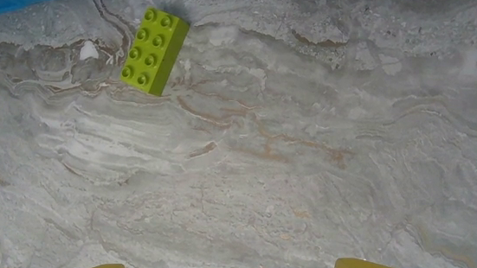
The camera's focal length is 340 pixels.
is the lime green brick at <162, 32> thinner than 1 cm across
True or false?
Answer: false
How long would the lime green brick at <162, 32> be if I held it up to a ruler?
Answer: 6.2 cm
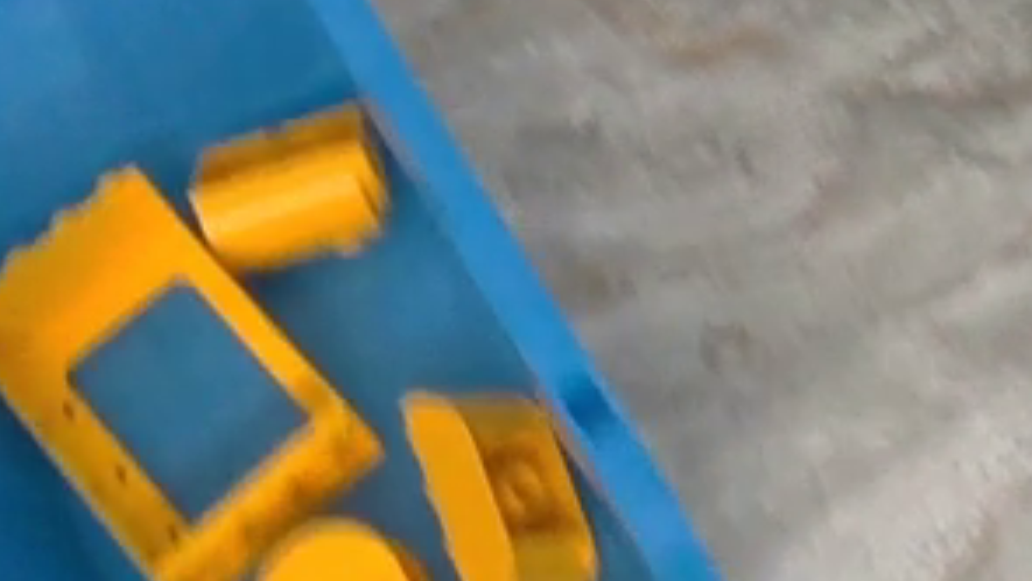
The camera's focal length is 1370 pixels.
is the orange lego at <117, 250> thinner than 20 cm across
True or false?
Answer: true
How long would the orange lego at <117, 250> be if I held it up to a ruler?
Answer: 10.2 cm
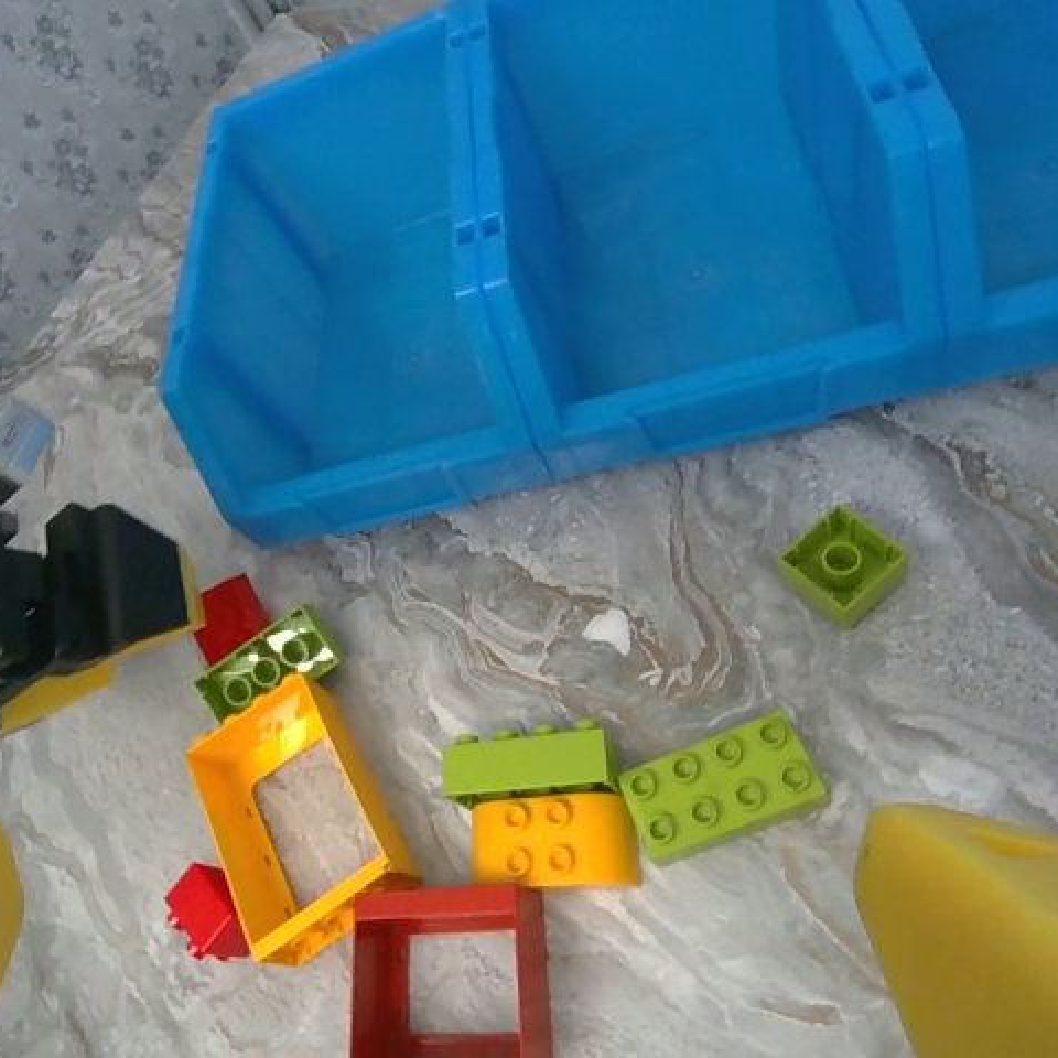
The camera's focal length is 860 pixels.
is the green brick at <750, 776> thinner than 2 cm across
True or false?
Answer: false
How long would the green brick at <750, 776> be if I held it up to a ruler?
Answer: 6.3 cm
